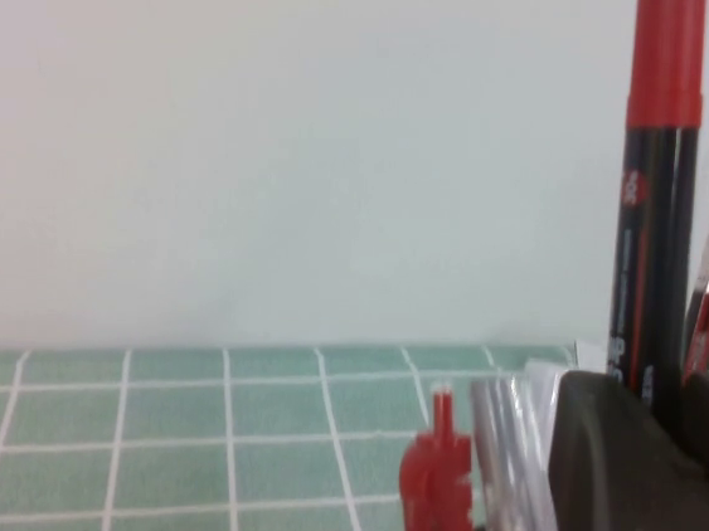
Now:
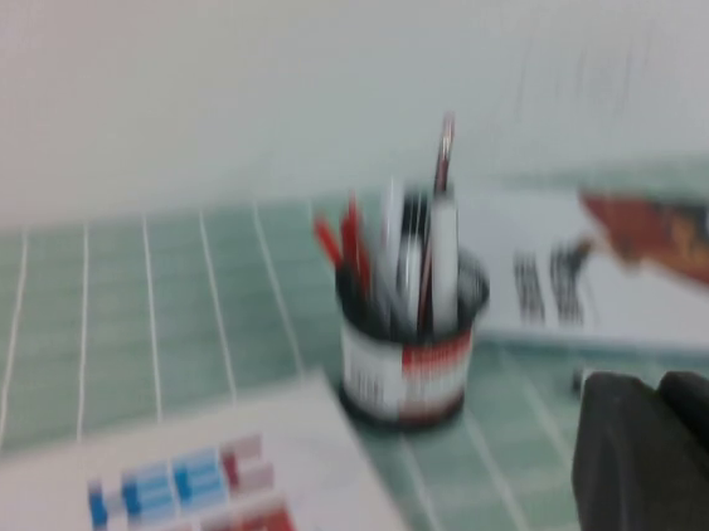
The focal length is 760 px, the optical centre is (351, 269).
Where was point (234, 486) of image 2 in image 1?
out of view
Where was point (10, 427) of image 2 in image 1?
out of view
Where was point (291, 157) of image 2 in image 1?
[286, 286]
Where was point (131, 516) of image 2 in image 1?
out of view
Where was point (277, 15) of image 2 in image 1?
[291, 39]
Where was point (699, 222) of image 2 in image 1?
out of view
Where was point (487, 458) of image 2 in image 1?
out of view
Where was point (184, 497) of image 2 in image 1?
out of view
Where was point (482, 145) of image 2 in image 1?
[598, 300]
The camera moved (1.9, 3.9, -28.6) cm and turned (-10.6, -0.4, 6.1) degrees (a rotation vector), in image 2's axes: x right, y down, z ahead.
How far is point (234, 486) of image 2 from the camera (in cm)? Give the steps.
In image 1: out of view, so can't triangulate
Depth ≈ 43.0 cm
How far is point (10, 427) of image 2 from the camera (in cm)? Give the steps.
In image 1: out of view, so can't triangulate
Depth ≈ 47.7 cm
